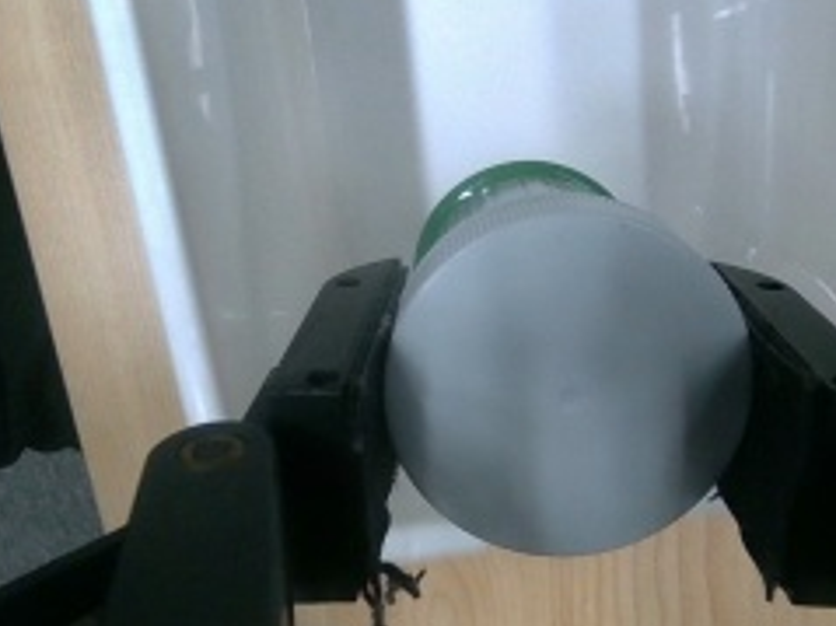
Prompt: Tell me the width of the small white-capped green jar in the real world. I need it in cm. Answer in a sentence.
Response: I'd put it at 4.1cm.

Prompt: how far away is the small white-capped green jar from the camera in this shot
I need it in cm. Tell me briefly.
Response: Estimated at 8.5cm.

